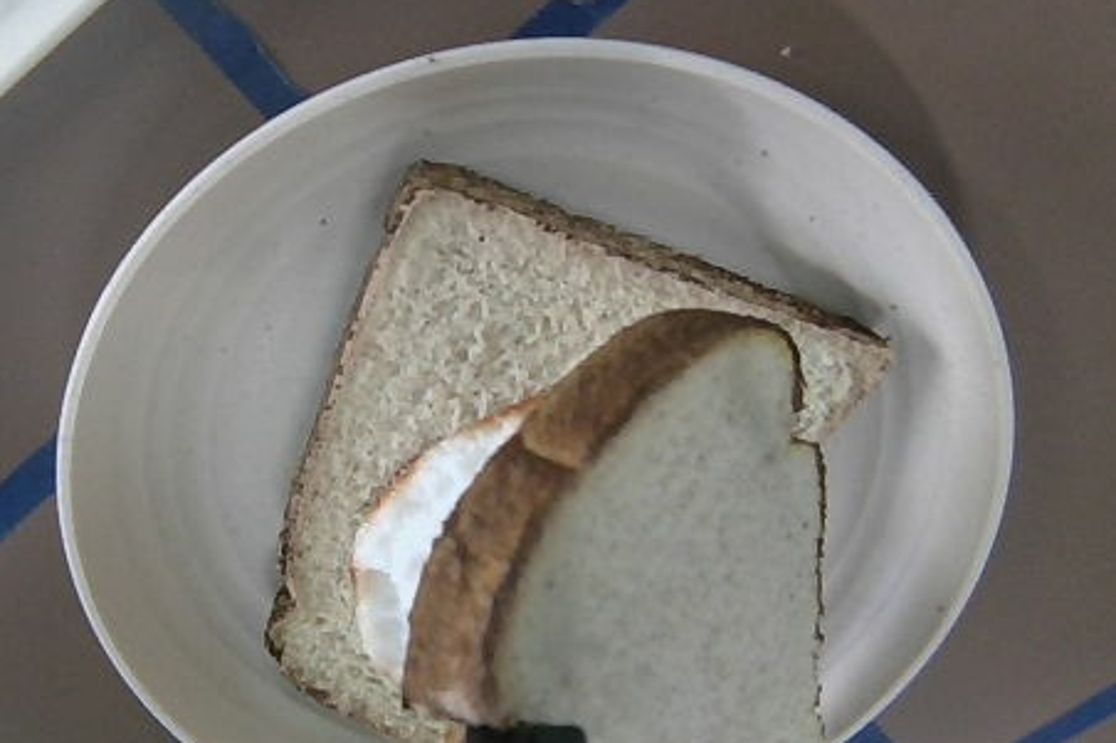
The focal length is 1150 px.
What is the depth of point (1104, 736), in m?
0.312
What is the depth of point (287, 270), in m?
0.230
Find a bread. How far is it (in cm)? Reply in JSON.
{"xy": [618, 588], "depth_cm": 15.7}
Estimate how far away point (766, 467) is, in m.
0.179
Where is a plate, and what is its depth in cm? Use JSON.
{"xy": [206, 354], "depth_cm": 23.4}
